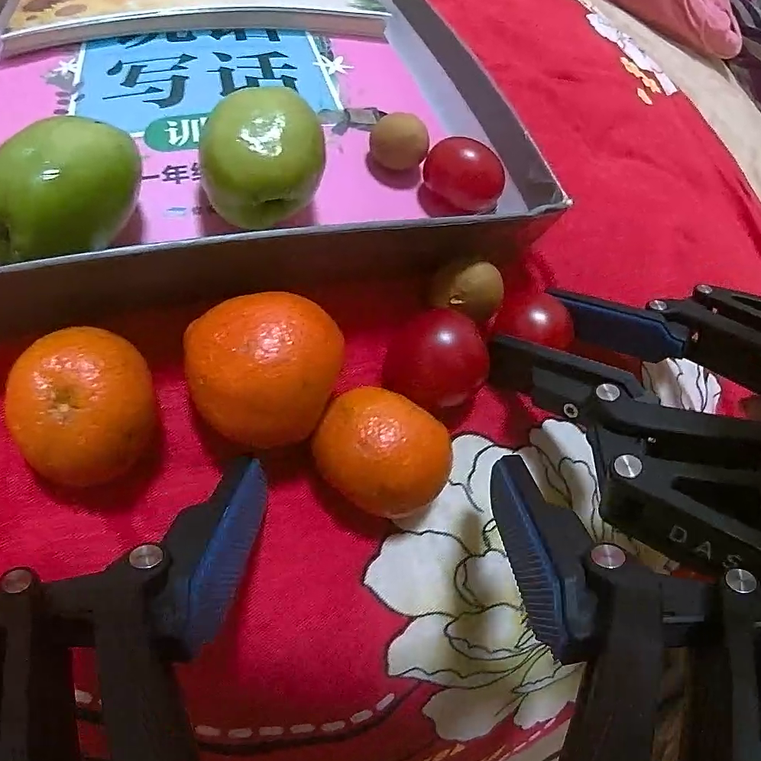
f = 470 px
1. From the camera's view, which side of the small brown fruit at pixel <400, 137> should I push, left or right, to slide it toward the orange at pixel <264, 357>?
right
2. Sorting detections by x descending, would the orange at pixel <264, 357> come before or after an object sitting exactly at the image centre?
after
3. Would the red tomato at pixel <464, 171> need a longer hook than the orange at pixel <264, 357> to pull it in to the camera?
yes
